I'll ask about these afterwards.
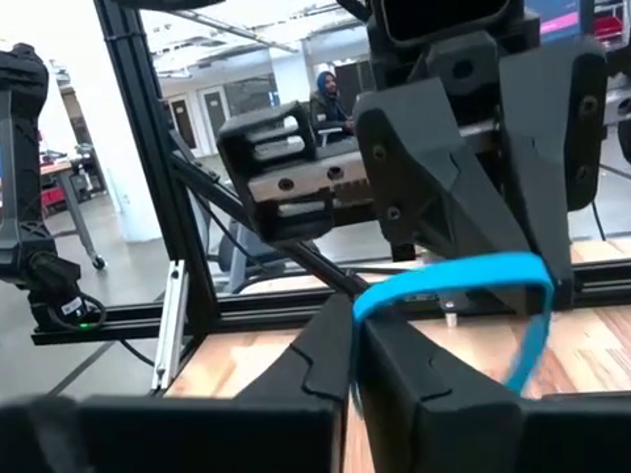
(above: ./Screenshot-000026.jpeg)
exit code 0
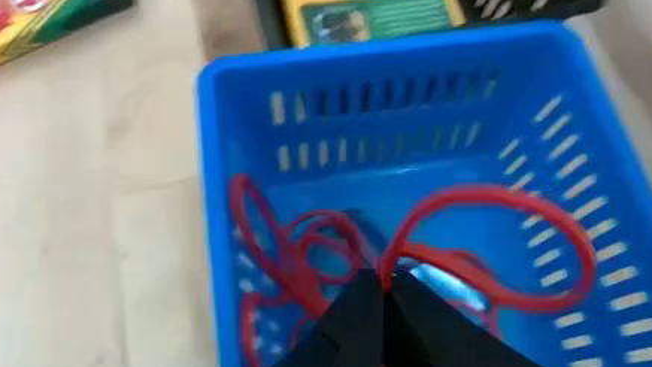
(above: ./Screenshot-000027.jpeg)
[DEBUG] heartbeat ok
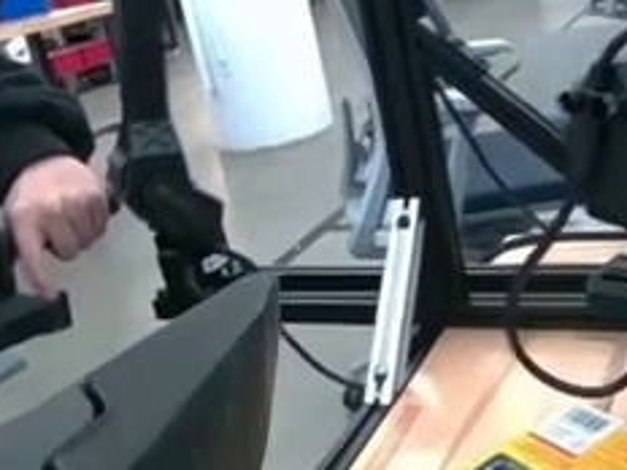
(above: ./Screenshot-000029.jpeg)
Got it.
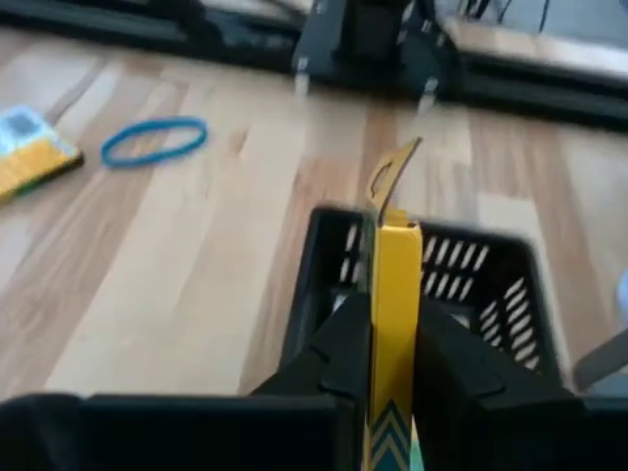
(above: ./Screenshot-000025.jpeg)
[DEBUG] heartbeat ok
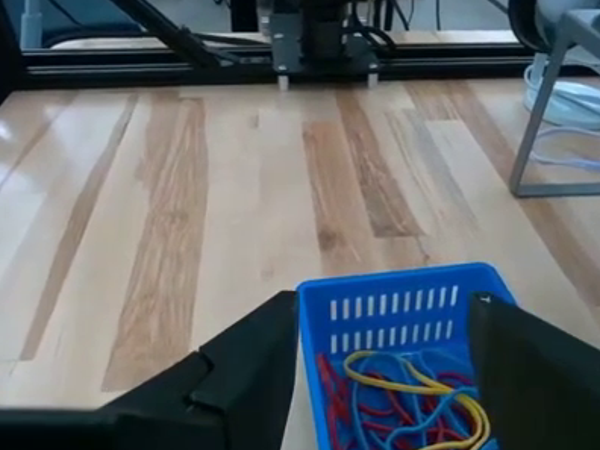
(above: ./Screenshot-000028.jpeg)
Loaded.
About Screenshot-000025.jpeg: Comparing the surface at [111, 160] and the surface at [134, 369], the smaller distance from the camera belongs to the surface at [134, 369].
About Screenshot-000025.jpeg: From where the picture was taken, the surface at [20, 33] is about 38.8 centimeters away.
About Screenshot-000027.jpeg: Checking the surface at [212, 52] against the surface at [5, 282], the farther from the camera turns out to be the surface at [212, 52].
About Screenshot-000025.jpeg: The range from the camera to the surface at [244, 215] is 27.5 centimeters.
